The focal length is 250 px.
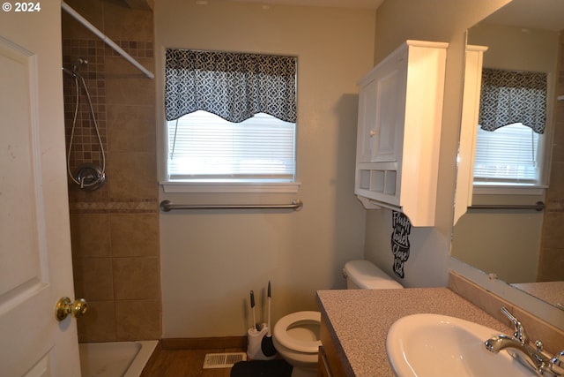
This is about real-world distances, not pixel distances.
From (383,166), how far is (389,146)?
0.10 metres

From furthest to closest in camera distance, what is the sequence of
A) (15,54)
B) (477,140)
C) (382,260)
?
(382,260) > (477,140) > (15,54)

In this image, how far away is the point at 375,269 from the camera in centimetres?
160

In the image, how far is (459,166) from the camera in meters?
1.01

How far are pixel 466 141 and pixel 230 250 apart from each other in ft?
5.03

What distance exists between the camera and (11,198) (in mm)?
568

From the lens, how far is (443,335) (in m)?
0.78

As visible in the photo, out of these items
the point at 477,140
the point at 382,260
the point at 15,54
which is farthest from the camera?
the point at 382,260

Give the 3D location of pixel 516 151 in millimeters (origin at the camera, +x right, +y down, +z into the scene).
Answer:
(763, -120, 817)

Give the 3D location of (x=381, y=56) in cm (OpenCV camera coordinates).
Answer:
(66, -88, 168)

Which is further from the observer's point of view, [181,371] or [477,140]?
[181,371]

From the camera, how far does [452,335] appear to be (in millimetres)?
773

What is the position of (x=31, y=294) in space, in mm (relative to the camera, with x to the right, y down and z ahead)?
(-614, 259, 616)

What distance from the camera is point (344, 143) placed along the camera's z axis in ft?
6.04

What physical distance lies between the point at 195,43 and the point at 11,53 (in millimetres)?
1298

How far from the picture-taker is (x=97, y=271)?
1.77 meters

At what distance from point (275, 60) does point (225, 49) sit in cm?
35

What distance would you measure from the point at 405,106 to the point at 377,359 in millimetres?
943

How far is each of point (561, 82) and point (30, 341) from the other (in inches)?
60.0

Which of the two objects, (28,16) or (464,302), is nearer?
(28,16)

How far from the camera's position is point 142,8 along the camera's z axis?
1.62 metres

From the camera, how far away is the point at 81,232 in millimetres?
1734

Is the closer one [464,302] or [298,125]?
[464,302]
